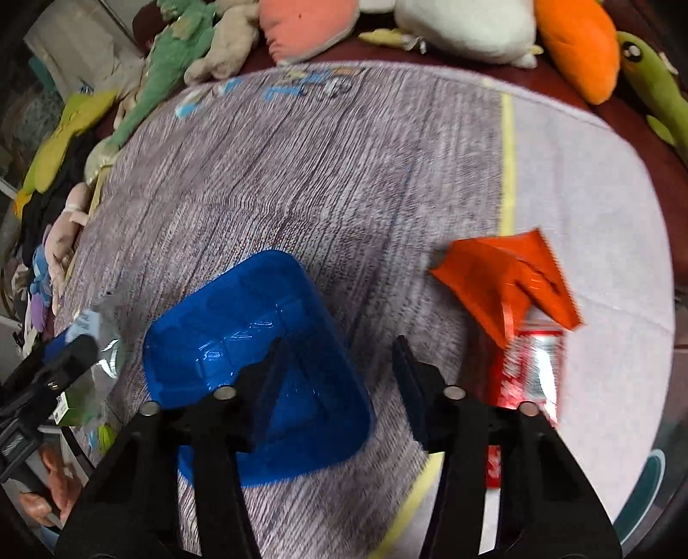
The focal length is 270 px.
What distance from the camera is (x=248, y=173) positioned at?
250mm

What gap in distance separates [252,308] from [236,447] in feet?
0.414

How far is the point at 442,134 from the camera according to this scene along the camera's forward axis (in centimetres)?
21.1

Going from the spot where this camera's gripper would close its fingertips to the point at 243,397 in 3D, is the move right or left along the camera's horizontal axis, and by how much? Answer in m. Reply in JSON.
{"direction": "left", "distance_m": 0.032}

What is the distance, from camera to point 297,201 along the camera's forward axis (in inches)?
8.65

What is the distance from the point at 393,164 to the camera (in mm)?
215

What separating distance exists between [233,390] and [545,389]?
142mm

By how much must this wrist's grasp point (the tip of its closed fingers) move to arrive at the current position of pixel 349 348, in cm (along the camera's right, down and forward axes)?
(0.5, 1.2, 4.6)

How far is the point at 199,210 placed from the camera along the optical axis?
0.819 feet

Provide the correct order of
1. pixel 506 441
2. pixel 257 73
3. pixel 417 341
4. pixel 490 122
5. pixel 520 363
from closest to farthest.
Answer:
1. pixel 506 441
2. pixel 520 363
3. pixel 417 341
4. pixel 490 122
5. pixel 257 73

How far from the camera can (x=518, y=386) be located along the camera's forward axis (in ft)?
0.337

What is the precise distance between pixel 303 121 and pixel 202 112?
0.215 metres

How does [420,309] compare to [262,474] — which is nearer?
[262,474]

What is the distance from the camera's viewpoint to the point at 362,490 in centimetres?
14.1

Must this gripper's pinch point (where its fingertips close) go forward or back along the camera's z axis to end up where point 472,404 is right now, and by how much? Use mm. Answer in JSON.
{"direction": "back", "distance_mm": 61}

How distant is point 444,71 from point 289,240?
0.289 m

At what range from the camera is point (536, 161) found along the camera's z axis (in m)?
0.181

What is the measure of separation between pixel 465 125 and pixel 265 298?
0.799 feet

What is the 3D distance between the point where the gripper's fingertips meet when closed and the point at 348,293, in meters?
0.063

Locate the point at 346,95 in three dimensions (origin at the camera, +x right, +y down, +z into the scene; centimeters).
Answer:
(0.8, -21.5, 25.8)

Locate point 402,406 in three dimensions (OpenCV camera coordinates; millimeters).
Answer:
(41, 85, 156)

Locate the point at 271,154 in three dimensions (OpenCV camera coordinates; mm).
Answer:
(-72, -130, 252)

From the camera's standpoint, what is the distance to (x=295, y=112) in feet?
0.885

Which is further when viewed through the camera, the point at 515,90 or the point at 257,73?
the point at 257,73

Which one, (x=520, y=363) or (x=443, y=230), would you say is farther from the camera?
(x=443, y=230)

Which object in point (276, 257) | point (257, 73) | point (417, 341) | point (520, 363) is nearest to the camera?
point (520, 363)

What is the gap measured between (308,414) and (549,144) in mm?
331
